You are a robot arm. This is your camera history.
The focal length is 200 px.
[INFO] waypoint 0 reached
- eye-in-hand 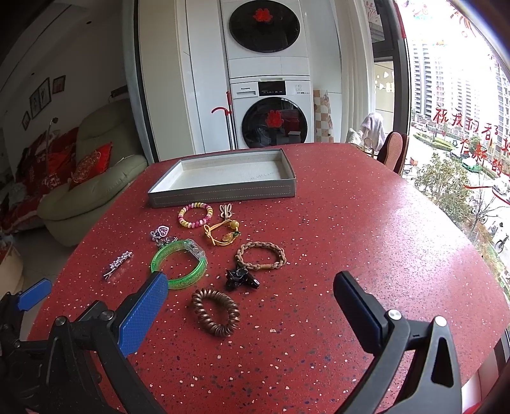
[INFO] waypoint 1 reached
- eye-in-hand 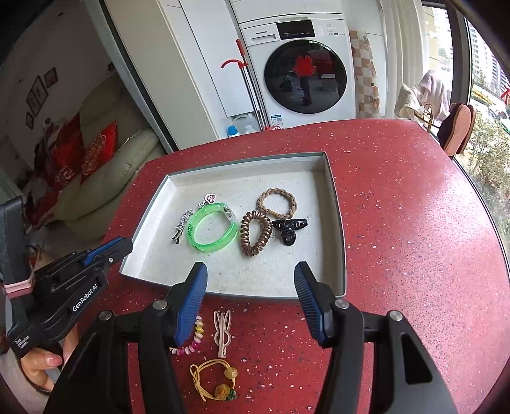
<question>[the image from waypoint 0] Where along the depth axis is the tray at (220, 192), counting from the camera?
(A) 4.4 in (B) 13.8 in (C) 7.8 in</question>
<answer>B</answer>
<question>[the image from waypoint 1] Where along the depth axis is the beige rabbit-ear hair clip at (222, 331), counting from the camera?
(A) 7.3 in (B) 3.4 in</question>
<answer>A</answer>
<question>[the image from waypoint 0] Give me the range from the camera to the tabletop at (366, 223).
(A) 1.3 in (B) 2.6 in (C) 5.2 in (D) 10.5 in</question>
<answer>D</answer>
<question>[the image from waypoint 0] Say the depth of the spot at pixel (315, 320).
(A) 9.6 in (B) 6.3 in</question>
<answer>B</answer>
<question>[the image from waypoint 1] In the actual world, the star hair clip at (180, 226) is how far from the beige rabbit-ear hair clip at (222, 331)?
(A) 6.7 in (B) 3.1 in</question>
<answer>A</answer>
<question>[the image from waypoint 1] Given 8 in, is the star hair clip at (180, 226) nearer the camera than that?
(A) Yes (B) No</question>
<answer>B</answer>
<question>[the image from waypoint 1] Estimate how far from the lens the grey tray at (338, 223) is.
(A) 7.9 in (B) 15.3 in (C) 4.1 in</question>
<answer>A</answer>
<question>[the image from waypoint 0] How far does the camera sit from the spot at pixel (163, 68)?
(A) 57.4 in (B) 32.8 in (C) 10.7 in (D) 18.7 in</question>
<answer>B</answer>
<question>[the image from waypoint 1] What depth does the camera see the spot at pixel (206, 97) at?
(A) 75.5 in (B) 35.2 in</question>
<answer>B</answer>
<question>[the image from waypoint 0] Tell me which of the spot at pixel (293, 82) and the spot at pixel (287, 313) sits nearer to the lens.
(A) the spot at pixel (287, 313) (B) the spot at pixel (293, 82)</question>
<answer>A</answer>
